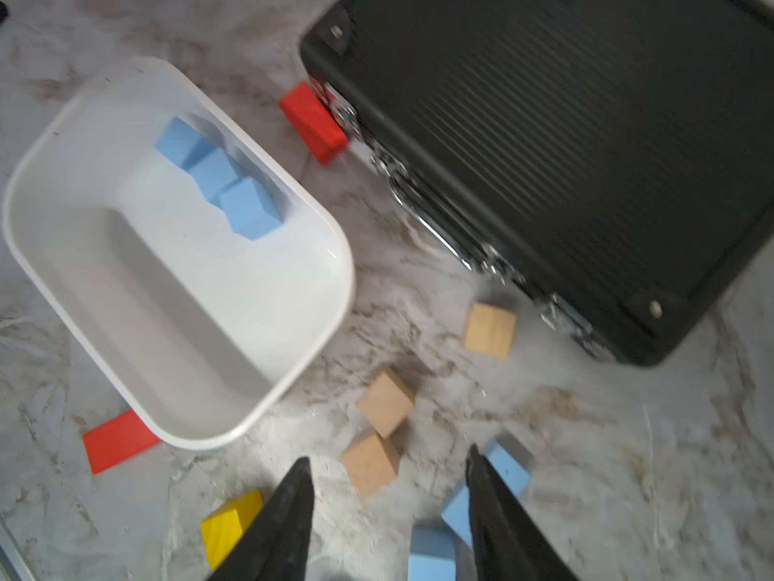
1. how much distance between gripper fingers and the white bin at (200,313)
Use m.
0.236 m.
2. What's the distance between the gripper's fingertips and the red block at (123,436), in m?
0.247 m.
